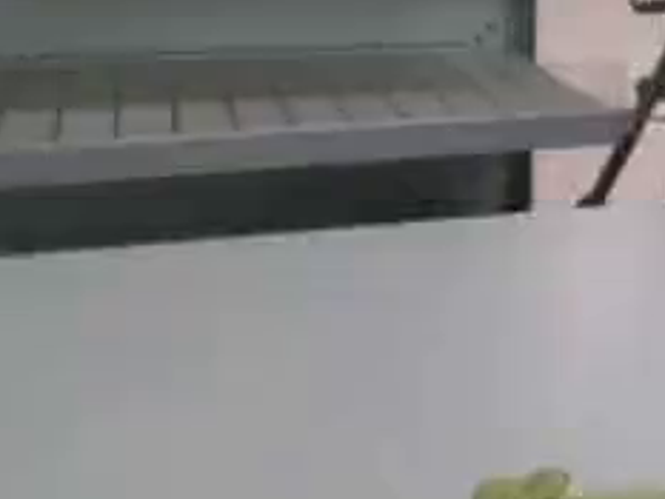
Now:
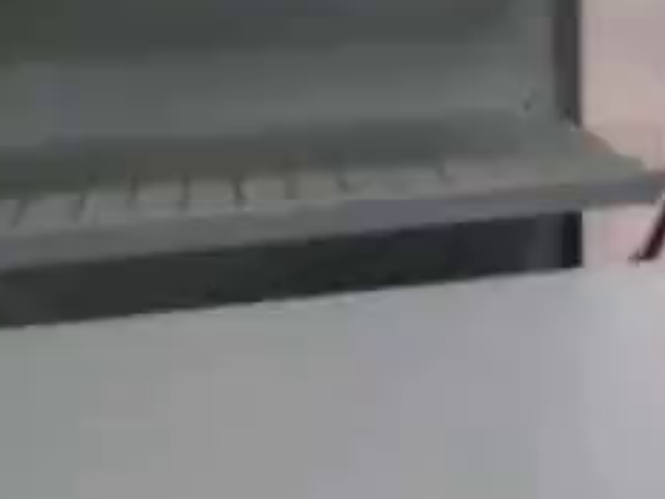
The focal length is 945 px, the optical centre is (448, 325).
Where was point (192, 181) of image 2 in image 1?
[124, 104]
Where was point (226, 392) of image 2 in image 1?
[183, 341]
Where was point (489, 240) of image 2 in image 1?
[434, 178]
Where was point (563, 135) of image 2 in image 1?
[517, 70]
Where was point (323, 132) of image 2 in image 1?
[263, 57]
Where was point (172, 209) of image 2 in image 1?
[101, 134]
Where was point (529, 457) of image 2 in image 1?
[530, 421]
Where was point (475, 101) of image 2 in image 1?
[423, 30]
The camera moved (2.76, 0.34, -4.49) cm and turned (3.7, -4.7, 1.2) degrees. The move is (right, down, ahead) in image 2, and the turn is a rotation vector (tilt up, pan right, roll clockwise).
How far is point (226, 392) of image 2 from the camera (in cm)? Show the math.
Same point in image 1: (183, 341)
Lens distortion: small
Corrected for the turn = (183, 341) rotated by (-3.7, 4.7, -1.2) degrees = (265, 406)
Disparity in x = 265 - 226 = 39 px
Pixels from centre = 265 - 448 = -183 px
Depth = (focal length * move right - pixels from centre * move ahead) / disparity = (945 * 2.76 - (-183) * (-4.49)) / 39 = (2608.2 - 821.67) / 39 = 1786.53 / 39 = 45.8 cm
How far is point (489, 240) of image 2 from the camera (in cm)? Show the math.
Same point in image 1: (434, 178)
Lens distortion: small
Corrected for the turn = (434, 178) rotated by (-3.7, 4.7, -1.2) degrees = (509, 239)
Disparity in x = 509 - 489 = 20 px
Pixels from centre = 509 - 448 = 61 px
Depth = (focal length * move right - pixels from centre * move ahead) / disparity = (945 * 2.76 - 61 * (-4.49)) / 20 = (2608.2 - (-273.89)) / 20 = 2882.09 / 20 = 144.1 cm
